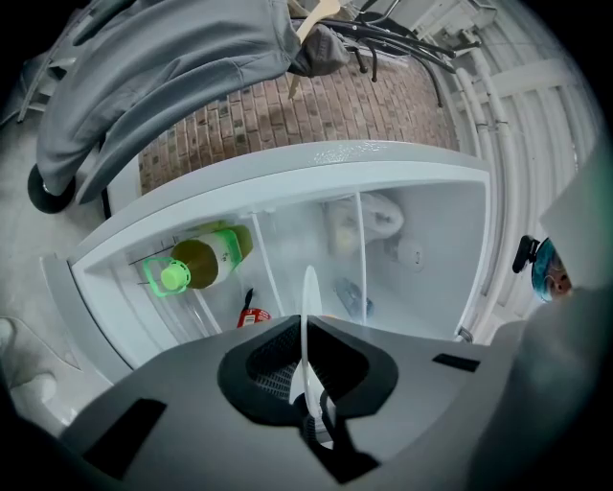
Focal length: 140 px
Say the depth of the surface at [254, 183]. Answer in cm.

10.2 centimetres from the camera.

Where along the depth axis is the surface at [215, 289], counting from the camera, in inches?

The camera is 19.7 inches from the surface at [215, 289].

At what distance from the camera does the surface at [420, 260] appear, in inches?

13.8 inches, roughly.

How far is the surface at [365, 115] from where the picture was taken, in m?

About 0.568 metres.

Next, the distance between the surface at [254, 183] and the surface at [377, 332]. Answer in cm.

I get 13.0 centimetres.

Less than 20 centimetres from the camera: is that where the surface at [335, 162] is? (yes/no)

Yes

